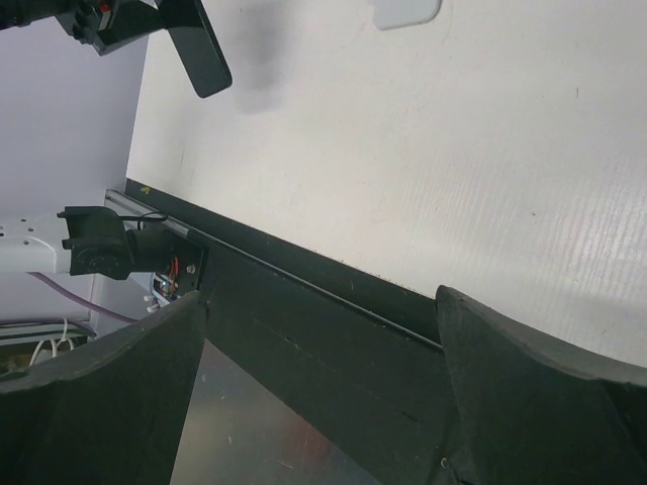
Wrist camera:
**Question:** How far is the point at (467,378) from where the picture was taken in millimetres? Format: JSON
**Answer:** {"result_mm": 117}

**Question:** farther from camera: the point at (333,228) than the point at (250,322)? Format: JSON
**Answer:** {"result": false}

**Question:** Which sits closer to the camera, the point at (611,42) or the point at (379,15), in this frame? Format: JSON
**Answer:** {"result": "point at (611,42)"}

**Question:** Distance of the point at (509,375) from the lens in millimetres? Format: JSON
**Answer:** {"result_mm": 90}

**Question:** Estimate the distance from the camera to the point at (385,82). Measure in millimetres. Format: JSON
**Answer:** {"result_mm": 361}

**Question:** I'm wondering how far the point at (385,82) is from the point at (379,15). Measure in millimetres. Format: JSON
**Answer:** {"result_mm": 67}

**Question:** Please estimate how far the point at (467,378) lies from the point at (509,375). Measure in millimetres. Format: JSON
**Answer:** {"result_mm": 28}

